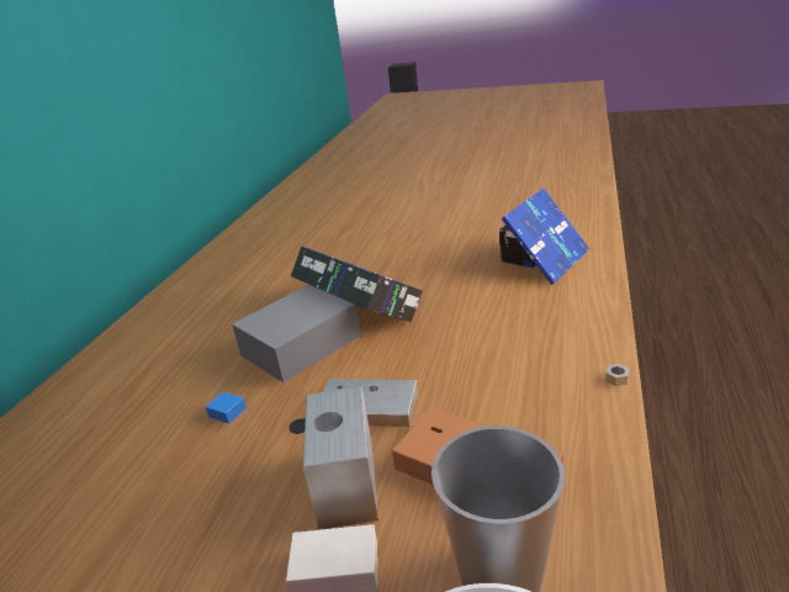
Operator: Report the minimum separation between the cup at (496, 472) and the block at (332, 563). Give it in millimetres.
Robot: 54 millimetres
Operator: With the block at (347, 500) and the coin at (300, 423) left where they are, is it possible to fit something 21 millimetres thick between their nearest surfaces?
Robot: yes
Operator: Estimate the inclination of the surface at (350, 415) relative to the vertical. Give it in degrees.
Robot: 90°
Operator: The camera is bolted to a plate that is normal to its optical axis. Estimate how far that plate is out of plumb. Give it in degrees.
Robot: 29°
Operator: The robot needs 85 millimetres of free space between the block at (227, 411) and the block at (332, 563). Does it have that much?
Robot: yes
